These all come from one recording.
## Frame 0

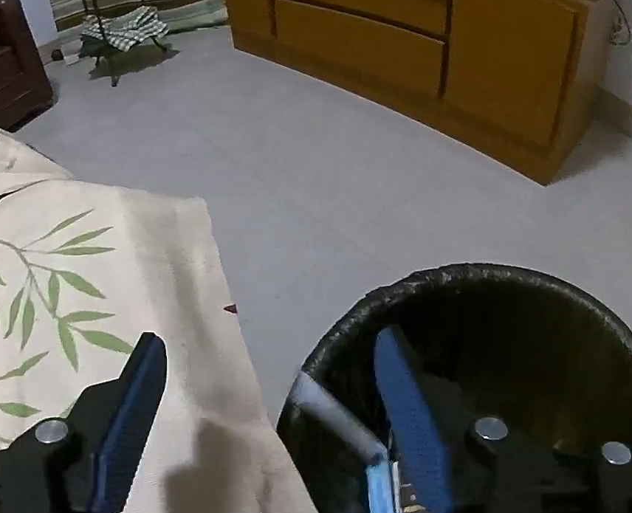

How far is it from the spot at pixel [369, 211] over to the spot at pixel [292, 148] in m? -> 0.332 m
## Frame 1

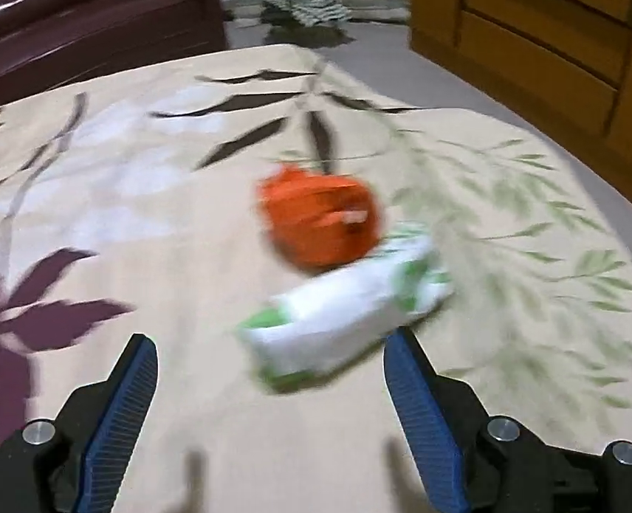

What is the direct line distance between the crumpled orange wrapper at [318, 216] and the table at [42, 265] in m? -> 0.145 m
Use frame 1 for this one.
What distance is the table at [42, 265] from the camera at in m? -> 0.205 m
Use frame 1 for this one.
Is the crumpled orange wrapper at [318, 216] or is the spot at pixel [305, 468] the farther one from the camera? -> the crumpled orange wrapper at [318, 216]
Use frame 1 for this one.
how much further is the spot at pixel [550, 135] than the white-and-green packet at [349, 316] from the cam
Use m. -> 1.169 m
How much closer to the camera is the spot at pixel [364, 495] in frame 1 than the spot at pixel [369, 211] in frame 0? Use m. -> 0.933 m
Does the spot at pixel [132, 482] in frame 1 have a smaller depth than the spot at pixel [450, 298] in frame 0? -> yes
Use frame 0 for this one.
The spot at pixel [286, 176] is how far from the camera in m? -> 1.173 m
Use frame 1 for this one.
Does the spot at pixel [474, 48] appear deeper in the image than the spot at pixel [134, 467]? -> yes
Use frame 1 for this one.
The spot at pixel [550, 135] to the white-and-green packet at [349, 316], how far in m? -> 1.462 m
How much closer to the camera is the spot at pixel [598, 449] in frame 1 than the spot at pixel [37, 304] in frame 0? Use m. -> 0.028 m
